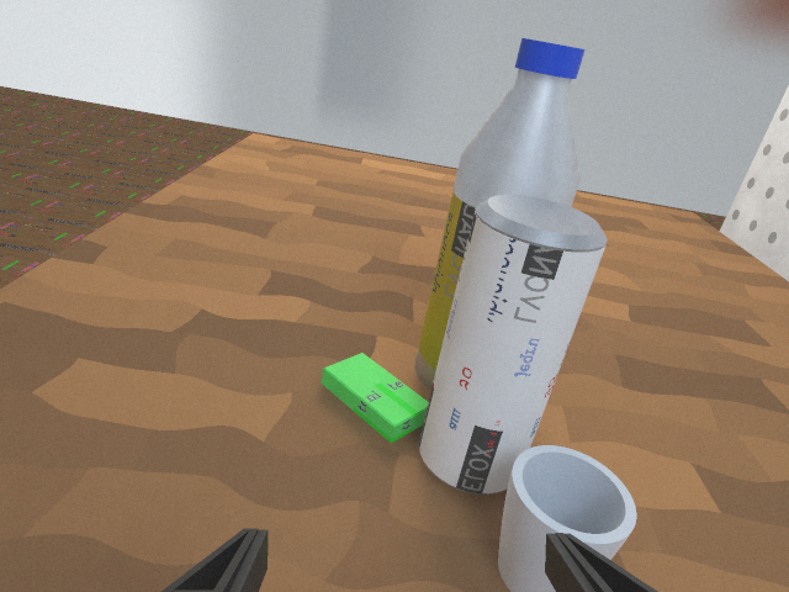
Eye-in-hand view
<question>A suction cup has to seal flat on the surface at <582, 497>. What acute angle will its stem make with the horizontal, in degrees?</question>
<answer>7°.</answer>
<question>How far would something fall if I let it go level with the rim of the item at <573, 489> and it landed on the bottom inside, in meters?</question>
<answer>0.042 metres.</answer>
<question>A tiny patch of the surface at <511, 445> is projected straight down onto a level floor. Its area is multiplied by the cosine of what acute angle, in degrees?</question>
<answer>90°.</answer>
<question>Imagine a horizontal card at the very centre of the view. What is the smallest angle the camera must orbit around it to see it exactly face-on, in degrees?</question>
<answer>63°.</answer>
